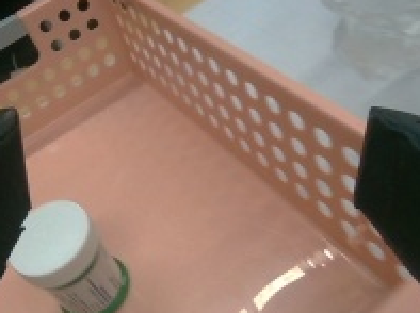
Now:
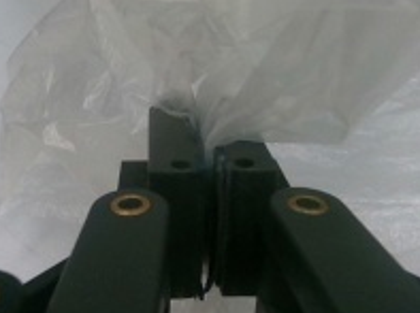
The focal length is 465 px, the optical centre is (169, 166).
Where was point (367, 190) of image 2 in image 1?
out of view
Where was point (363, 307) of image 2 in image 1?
on the gripper
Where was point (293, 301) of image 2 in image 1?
on the gripper
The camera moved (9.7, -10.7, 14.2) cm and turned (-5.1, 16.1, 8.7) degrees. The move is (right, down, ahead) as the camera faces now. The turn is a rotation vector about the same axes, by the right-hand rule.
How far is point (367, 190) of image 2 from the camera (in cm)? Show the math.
Match in image 1: out of view, so can't triangulate
Depth by eye ≈ 14.4 cm
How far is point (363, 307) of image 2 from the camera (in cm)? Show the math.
Match in image 1: it moves with the camera, so can't triangulate
Depth by eye ≈ 5.7 cm
